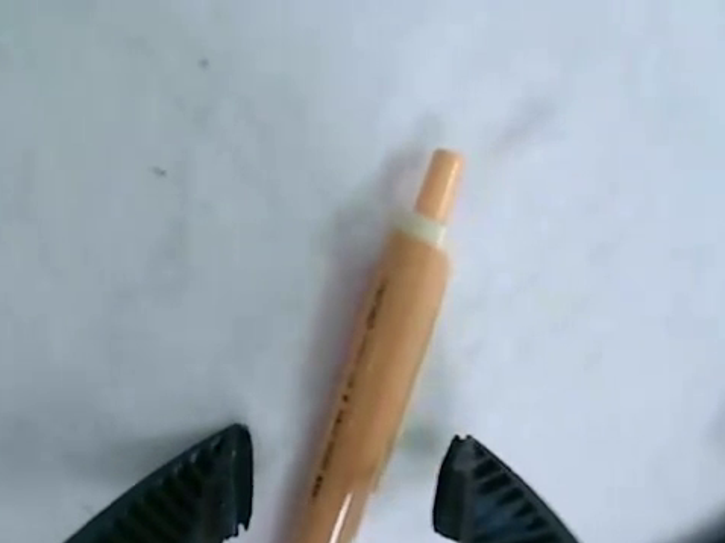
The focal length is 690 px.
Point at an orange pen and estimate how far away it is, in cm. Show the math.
Position in the image: (379, 349)
Endpoints: (320, 433), (391, 457)
Apparent size = √((391 − 320)² + (457 − 433)²) = 75 px
True size ≈ 1.6 cm
Distance = focal length × true size / apparent size = 690 × 1.6 / 75 = 14.7 cm
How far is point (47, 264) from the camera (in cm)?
13.4
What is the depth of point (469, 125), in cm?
13.2
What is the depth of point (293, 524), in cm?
16.7
